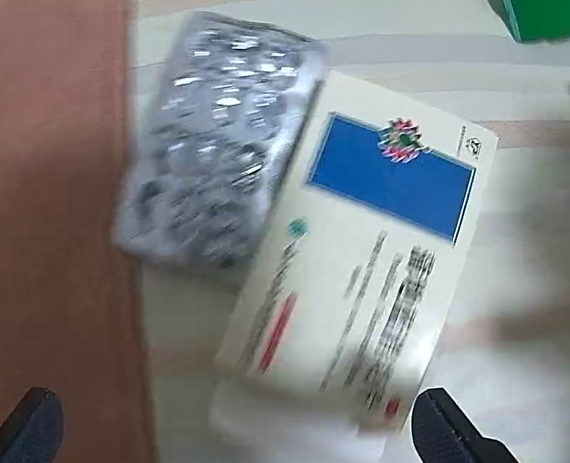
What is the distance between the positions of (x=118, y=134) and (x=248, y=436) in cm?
12.4

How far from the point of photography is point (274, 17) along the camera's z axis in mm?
172

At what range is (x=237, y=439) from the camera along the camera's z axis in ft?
0.480

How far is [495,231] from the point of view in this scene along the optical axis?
0.158 meters

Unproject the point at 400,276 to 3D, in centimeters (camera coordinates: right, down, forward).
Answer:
(4.1, 1.5, 15.5)

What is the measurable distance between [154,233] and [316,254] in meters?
0.058

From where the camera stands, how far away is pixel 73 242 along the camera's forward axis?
15.7 centimetres

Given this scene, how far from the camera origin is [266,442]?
0.146 m

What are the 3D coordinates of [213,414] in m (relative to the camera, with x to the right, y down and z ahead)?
(-0.025, 0.065, 0.148)

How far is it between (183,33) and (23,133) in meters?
0.080

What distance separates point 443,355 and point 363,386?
3.2 cm

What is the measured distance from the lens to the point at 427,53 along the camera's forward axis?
169 millimetres

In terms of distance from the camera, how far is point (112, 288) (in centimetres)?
15.4

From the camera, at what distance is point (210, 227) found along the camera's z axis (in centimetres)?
15.7

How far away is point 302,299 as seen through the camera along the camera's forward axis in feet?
0.505

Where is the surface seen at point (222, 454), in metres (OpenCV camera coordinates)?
(-0.021, 0.080, 0.145)

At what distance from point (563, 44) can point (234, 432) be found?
0.735 ft

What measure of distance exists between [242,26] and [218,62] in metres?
0.020
